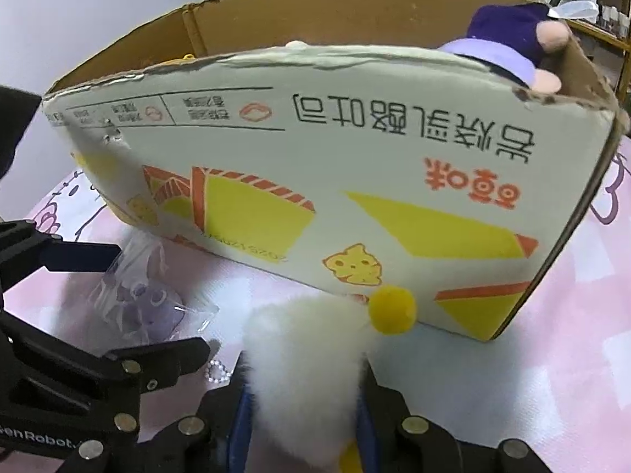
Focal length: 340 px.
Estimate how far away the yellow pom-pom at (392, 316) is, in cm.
10.9
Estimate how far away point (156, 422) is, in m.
0.14
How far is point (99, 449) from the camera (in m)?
0.06
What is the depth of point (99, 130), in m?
0.12
